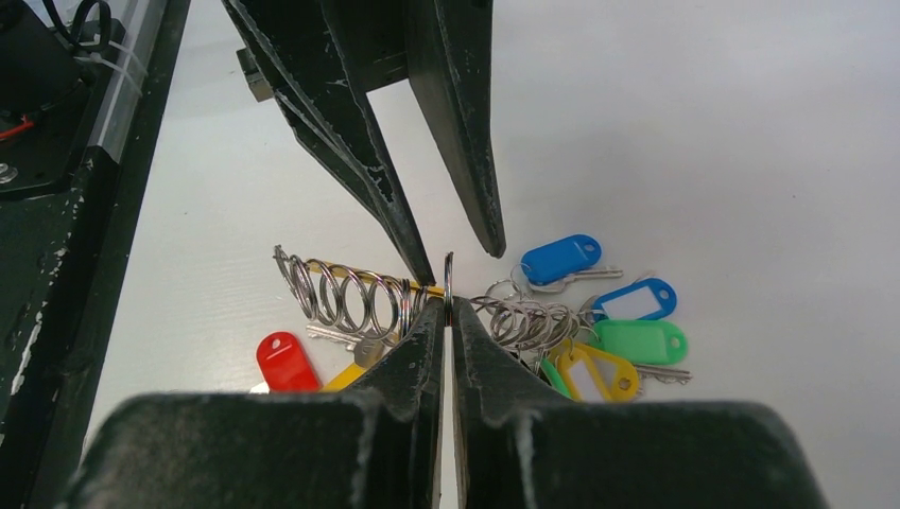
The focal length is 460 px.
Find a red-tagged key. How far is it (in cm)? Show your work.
Location: (289, 373)
Edge pixels: (265, 377), (305, 356)
Size in pixels = sqrt((305 - 265)**2 + (377 - 356)**2) = 45 px
Real size ~ 2.2 cm
Depth = focal length * real size / size in pixels = 460 * 2.2 / 45 = 22.5 cm
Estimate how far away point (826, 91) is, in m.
0.328
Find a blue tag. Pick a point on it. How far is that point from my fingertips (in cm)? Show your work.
Where the fingertips would meet: pixel (448, 307), depth ~ 14.9 cm
Blue tag: pixel (570, 255), depth ~ 25.8 cm
Forward = object depth - fingertip depth = 25.8 - 14.9 = 10.9 cm
Right of the fingertips ~ 6.7 cm
Down from the fingertips ~ -1.7 cm
Total distance = sqrt(forward**2 + right**2 + down**2) = sqrt(10.9**2 + 6.7**2 + (-1.7)**2) = 12.9 cm
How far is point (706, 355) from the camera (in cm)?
23.1
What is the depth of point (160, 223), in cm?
29.3
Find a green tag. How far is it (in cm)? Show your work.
Location: (647, 341)
Edge pixels: (638, 320), (638, 363)
Size in pixels = 363 - 320 = 43 px
Real size ~ 2.2 cm
Depth = focal length * real size / size in pixels = 460 * 2.2 / 43 = 23.5 cm
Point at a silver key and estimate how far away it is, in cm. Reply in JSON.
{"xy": [604, 273], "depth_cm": 25.9}
